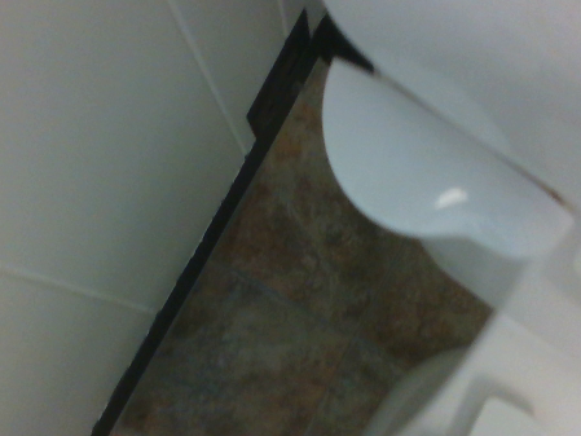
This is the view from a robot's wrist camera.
1. Does point column 185, row 351 lie farther from the camera than point column 48, row 432?
yes
2. How far back from the lens is point column 428, row 348, in centimeters? Just the number.
89.4
3. Which is the closer of the two, point column 330, row 355 or point column 75, row 162?
point column 75, row 162
